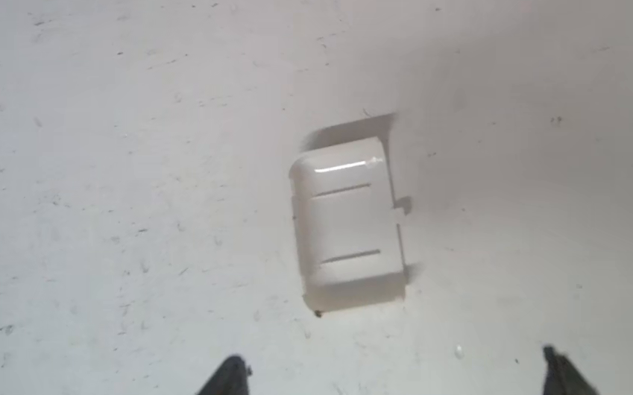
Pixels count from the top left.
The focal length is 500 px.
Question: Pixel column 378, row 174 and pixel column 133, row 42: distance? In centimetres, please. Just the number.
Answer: 12.2

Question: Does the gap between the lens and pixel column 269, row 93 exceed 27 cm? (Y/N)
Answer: N

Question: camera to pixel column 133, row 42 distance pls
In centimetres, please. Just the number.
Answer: 22.6

